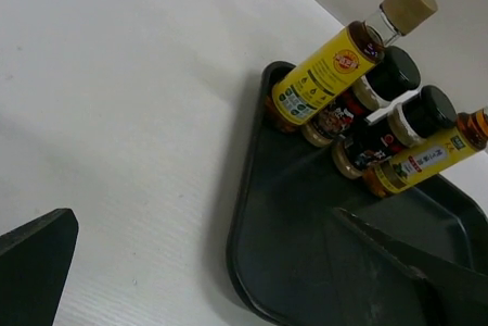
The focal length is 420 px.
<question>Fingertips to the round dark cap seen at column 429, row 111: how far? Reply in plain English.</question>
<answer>Around 0.261 m to the round dark cap seen at column 429, row 111.</answer>
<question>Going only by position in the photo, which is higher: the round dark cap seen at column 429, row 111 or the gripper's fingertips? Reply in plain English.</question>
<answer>The round dark cap seen at column 429, row 111 is higher in the photo.</answer>
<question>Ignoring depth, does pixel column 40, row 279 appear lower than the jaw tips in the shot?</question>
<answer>Yes.</answer>
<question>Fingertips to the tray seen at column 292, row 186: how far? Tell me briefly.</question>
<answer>Around 0.220 m to the tray.</answer>
